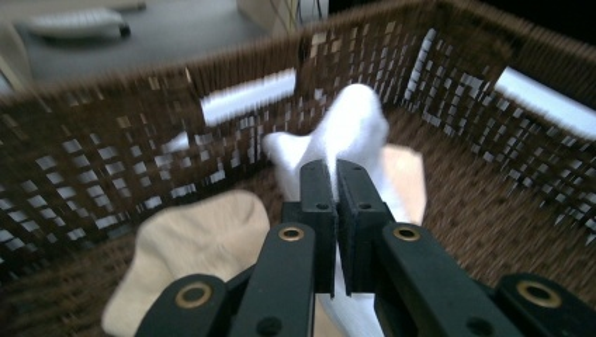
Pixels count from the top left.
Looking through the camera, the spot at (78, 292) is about 18.4 cm away.
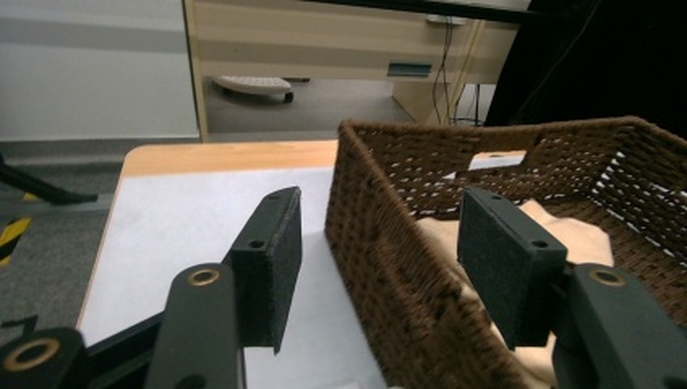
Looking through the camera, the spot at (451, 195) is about 37.6 cm away.
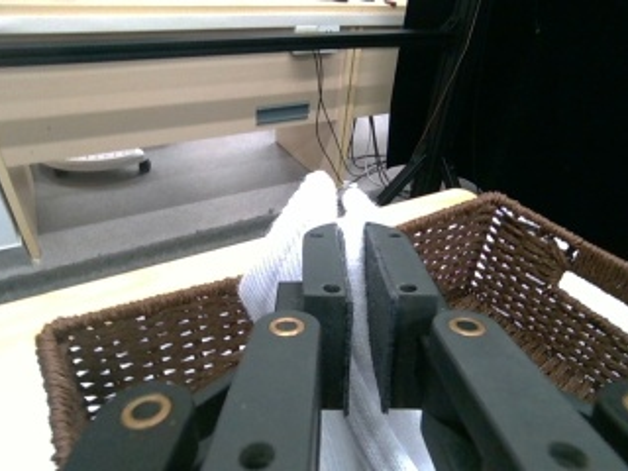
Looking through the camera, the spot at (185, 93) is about 133.1 cm away.
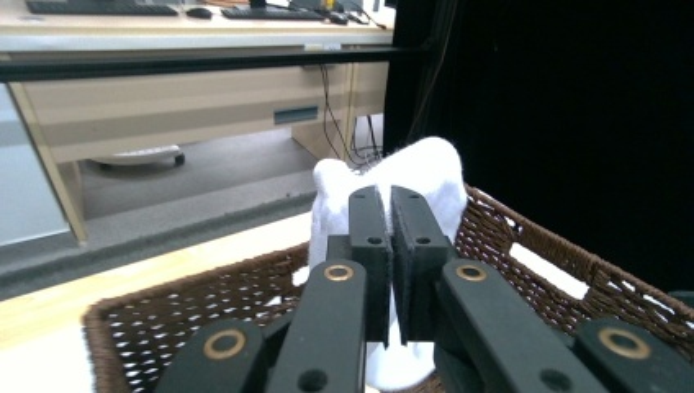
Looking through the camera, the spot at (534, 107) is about 131.3 cm away.
